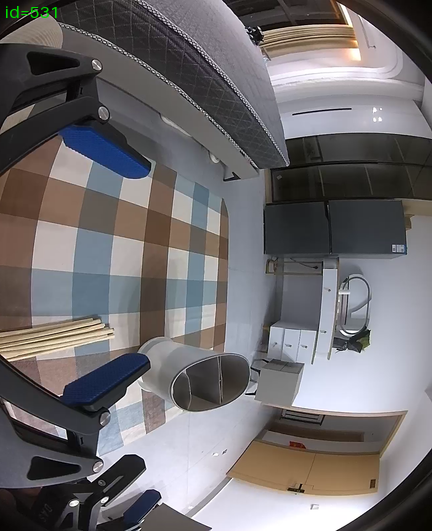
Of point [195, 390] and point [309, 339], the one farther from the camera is point [309, 339].
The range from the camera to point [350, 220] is 141.3 cm.
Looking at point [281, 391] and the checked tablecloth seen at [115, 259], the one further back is point [281, 391].
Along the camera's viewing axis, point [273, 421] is 296.1 cm out.
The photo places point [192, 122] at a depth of 71.2 cm.
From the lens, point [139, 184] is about 34.1 cm away.
